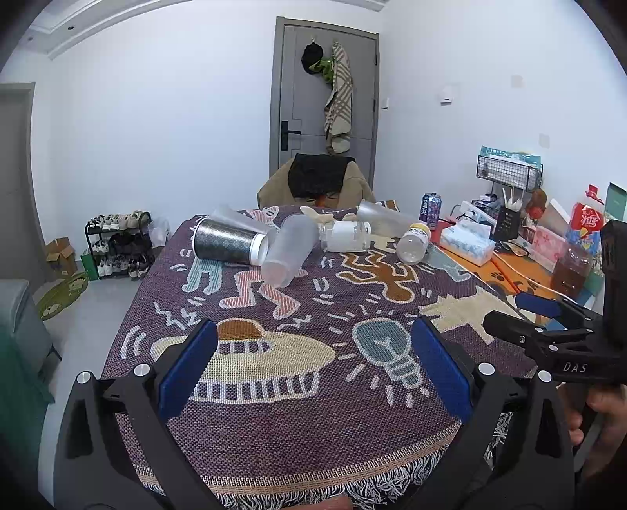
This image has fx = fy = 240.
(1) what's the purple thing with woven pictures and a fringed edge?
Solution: a tablecloth or throw blanket
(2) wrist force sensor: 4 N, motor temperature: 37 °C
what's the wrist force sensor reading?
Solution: 4 N
(3) Compute the depth of the chair seen at [317, 184] in camera coordinates. Measure in cm. A rough figure will do. Reply in plain English.
Solution: It's about 115 cm away.
(4) Where along the depth axis is the spot seen at [413, 243], counting from the camera in cm? A rough figure will do. Reply in plain English.
Solution: Close to 48 cm.
(5) How far away does point [159, 270] sit from the point where this was shot in cm? A rough figure will do. Reply in plain English.
Solution: Around 38 cm.
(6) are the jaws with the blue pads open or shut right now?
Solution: open
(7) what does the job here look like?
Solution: sorting or picking up cups and containers
